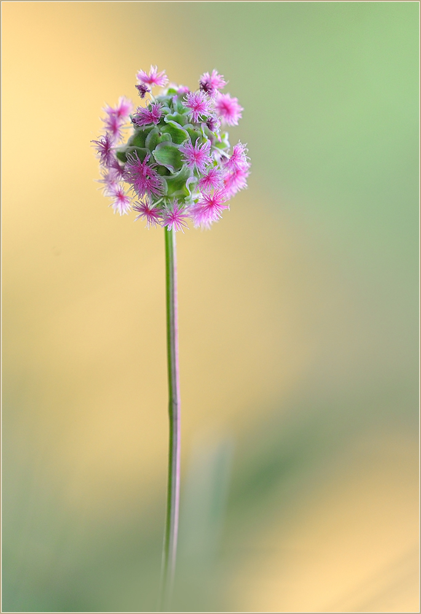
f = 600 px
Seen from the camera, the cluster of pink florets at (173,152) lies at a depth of 1.8 inches.
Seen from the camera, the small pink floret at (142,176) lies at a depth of 1.8 inches.
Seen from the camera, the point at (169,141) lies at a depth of 1.8 inches.
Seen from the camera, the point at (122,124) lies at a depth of 2.0 inches.
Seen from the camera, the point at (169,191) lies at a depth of 1.9 inches.
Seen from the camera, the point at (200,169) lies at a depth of 1.8 inches.
